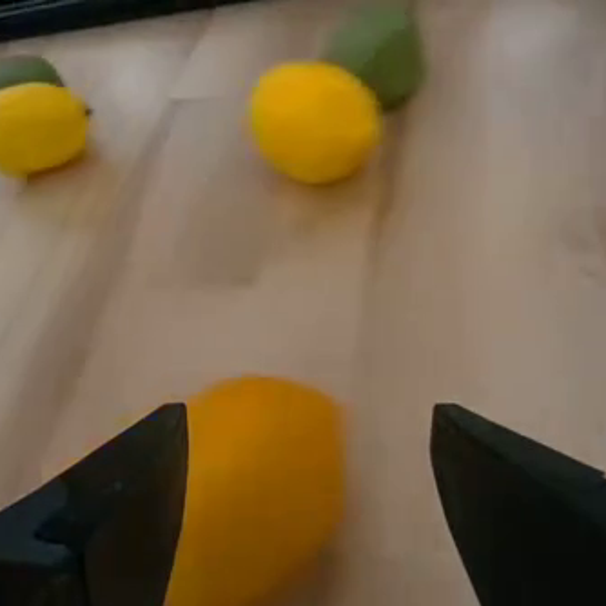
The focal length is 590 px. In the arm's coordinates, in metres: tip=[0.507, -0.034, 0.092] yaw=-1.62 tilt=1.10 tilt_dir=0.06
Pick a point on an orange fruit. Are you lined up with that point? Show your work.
Orange fruit: pixel (247, 488)
Where the gripper would land, going straight down: (360, 587)
Offset right in the image ≈ -0.023 m
Offset up in the image ≈ 0.010 m
Image right, in the arm's axes = (cos(yaw), sin(yaw)) = (cos(-1.62), sin(-1.62)) = (-0.049, -0.999)
Image up, in the arm's axes = (-sin(yaw), cos(yaw)) = (0.999, -0.049)
Move = offset right * image right + offset up * image up = -0.023 * (-0.049, -0.999) + 0.010 * (0.999, -0.049) = (0.011, 0.022) m
Target = tip + move = (0.507, -0.034) + (0.011, 0.022) = (0.518, -0.012) m
Distance to move = sqrt(0.011^2 + 0.022^2) = 0.025 m
Lined up (within 0.02 m)? 0.025 >= 0.02, so no
